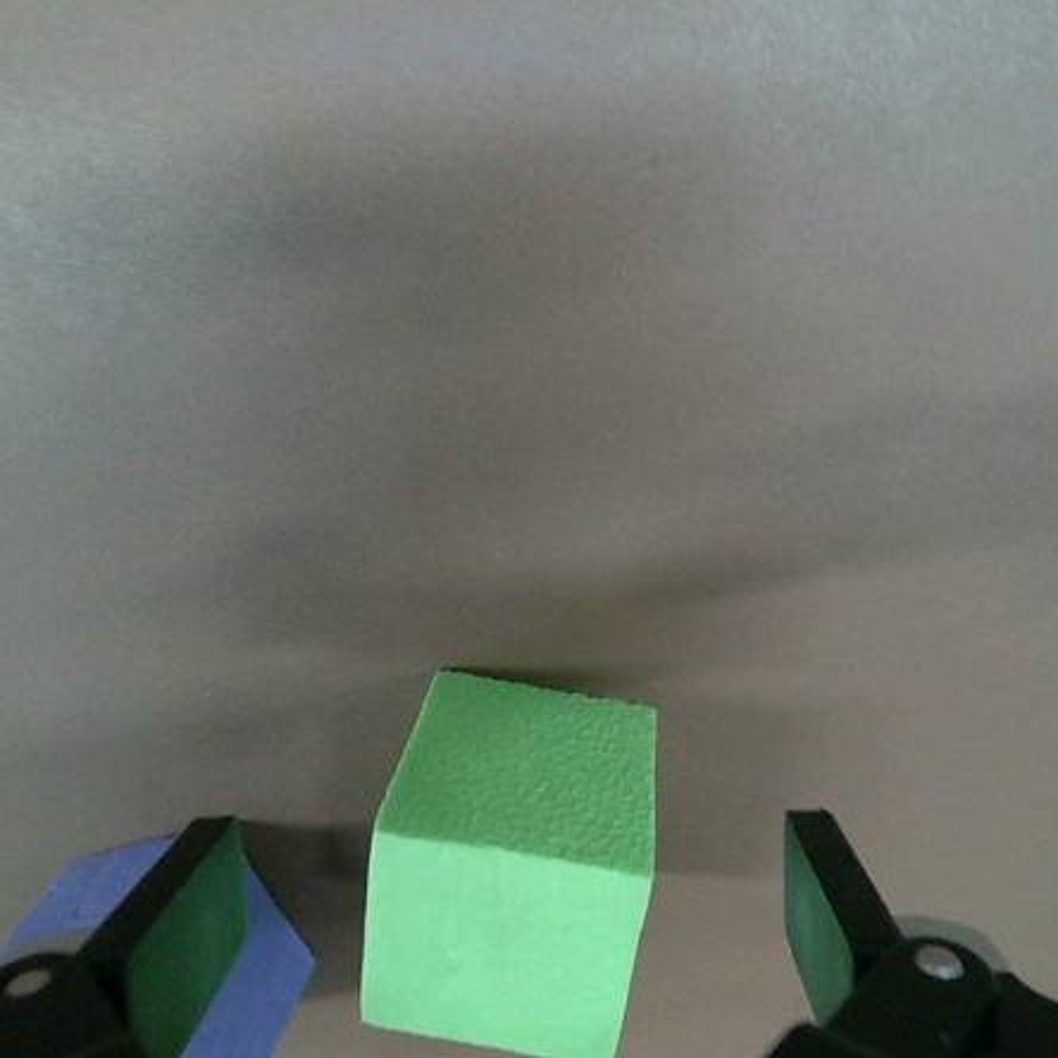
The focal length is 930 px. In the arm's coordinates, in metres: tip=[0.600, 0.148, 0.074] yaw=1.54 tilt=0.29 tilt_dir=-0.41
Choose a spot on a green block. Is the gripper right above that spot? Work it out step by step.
Green block: pixel (515, 825)
Going straight down, the gripper lands at: (565, 611)
Gap right in the picture: about -0.006 m
Gap up in the picture: about -0.026 m
Picture right, in the arm's axes = (cos(yaw), sin(yaw)) = (cos(1.54), sin(1.54)) = (0.031, 1.000)
Picture up, in the arm's axes = (-sin(yaw), cos(yaw)) = (-1.000, 0.031)
Move = gap right * picture right + gap up * picture up = -0.006 * (0.031, 1.000) + (-0.026) * (-1.000, 0.031) = (0.026, -0.007) m
Goal = tip + move = (0.600, 0.148) + (0.026, -0.007) = (0.626, 0.141) m
Length of the move = sqrt(0.026^2 + (-0.007)^2) = 0.027 m
Lined up (within 0.02 m)? 0.027 >= 0.02, so no
